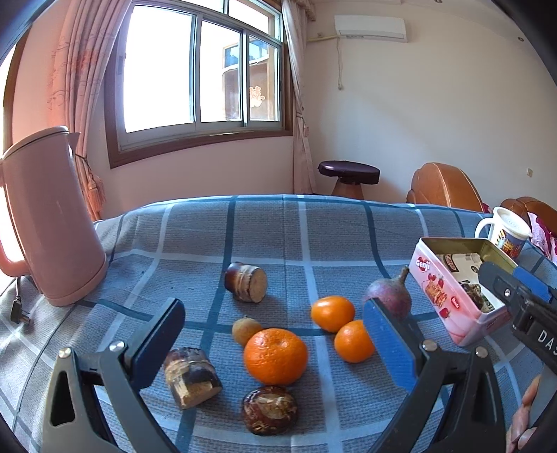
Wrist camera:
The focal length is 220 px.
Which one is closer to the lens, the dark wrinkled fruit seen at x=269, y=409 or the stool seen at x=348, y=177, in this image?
The dark wrinkled fruit
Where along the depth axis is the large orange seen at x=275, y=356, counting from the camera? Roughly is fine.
5 in
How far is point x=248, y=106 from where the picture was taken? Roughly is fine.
62 in
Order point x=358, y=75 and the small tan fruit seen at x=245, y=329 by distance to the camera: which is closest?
The small tan fruit seen at x=245, y=329
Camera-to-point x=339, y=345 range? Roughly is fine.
6 in
